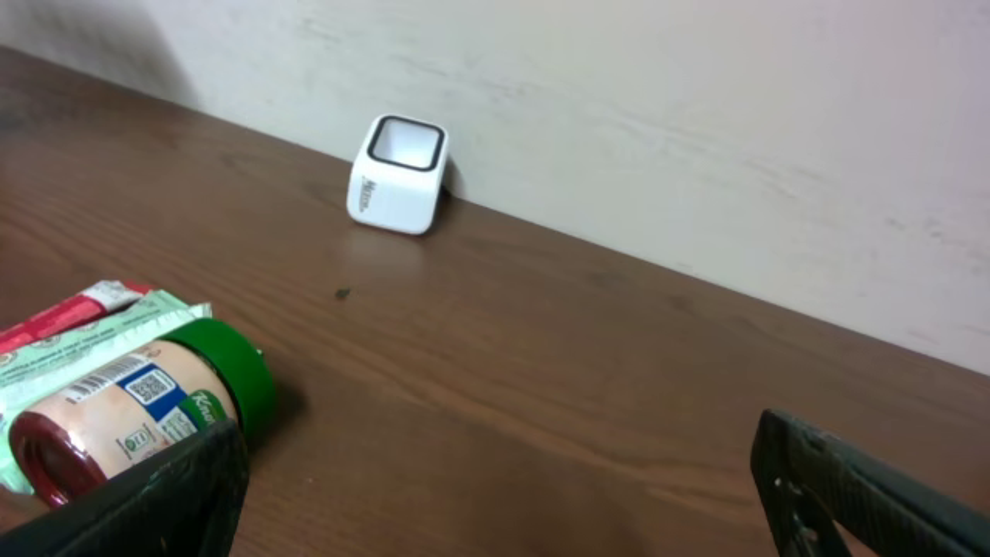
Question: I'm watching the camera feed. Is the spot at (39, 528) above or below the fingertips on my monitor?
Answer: Below

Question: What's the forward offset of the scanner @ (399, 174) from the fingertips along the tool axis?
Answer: Roughly 39.9 cm

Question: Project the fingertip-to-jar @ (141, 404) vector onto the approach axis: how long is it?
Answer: Roughly 8.9 cm

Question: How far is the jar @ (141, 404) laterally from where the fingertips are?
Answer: Left 14.2 cm

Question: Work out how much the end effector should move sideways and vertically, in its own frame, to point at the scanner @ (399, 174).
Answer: Left 8.8 cm; down 3.8 cm

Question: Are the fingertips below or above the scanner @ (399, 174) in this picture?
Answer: Below

